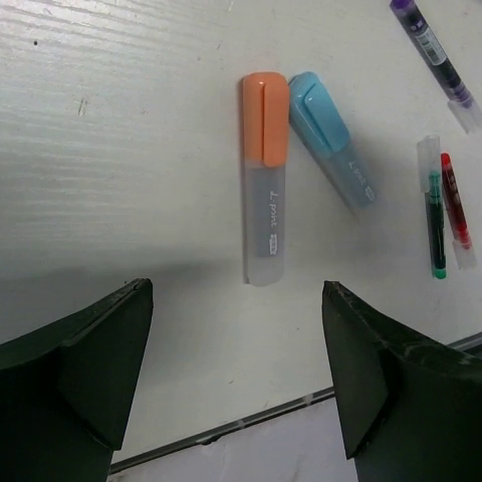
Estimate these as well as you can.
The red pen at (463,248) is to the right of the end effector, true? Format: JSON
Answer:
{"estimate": true}
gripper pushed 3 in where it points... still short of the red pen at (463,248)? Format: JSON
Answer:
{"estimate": true}
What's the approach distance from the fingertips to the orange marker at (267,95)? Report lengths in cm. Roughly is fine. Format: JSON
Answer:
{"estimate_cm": 9}
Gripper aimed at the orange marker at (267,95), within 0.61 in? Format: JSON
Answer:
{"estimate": false}
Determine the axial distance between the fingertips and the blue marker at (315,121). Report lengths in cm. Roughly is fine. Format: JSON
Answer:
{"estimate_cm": 10}
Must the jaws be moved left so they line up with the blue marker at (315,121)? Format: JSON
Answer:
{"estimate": false}
